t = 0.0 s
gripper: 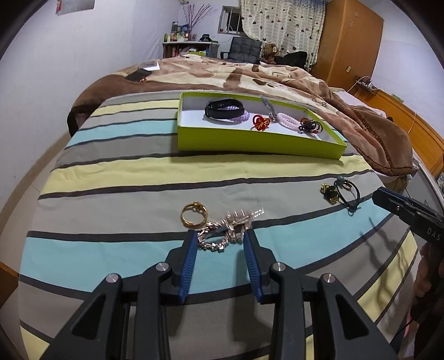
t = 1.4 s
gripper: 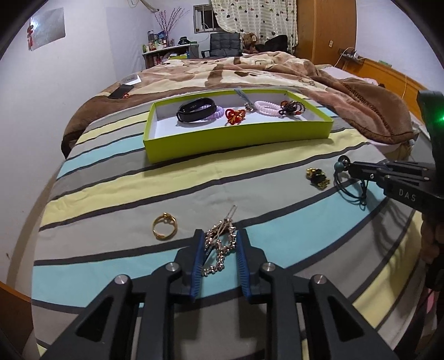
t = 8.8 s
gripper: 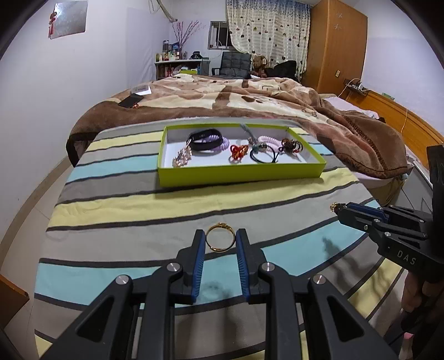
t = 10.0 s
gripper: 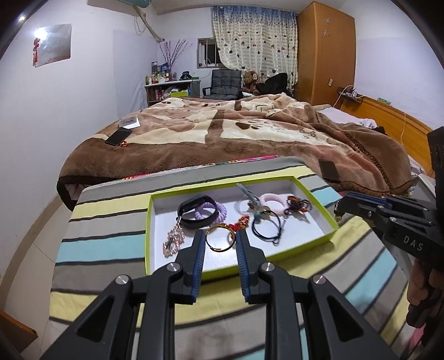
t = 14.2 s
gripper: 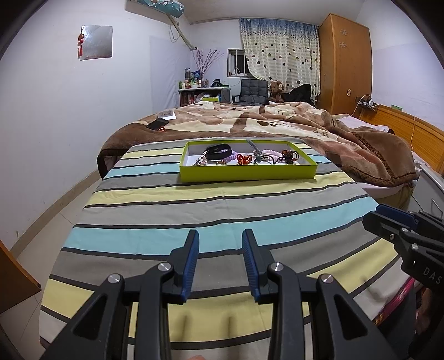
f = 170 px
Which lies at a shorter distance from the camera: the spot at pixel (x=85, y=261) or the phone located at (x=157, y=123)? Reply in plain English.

Measured from the camera, the closer of the spot at pixel (x=85, y=261) and the phone located at (x=157, y=123) is the spot at pixel (x=85, y=261).

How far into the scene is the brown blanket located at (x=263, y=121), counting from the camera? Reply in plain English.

The camera is separated from the brown blanket located at (x=263, y=121) by 0.948 m.

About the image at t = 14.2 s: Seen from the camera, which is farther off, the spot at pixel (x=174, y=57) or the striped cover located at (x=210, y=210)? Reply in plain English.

Given the spot at pixel (x=174, y=57) and the striped cover located at (x=210, y=210), the farther one from the lens is the spot at pixel (x=174, y=57).

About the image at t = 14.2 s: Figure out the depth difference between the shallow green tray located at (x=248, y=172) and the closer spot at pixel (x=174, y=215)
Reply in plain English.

Compared with the spot at pixel (x=174, y=215), the shallow green tray located at (x=248, y=172) is farther from the lens by 0.067 m.

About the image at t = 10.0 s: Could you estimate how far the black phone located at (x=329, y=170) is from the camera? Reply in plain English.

The depth of the black phone located at (x=329, y=170) is 0.560 m.

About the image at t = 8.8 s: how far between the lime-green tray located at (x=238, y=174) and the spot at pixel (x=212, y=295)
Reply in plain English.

The lime-green tray located at (x=238, y=174) and the spot at pixel (x=212, y=295) sit about 0.159 m from each other.

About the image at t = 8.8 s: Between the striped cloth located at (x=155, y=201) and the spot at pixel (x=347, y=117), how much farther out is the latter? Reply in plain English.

The difference in camera distance, the spot at pixel (x=347, y=117) minus the striped cloth located at (x=155, y=201), is 0.555 m.

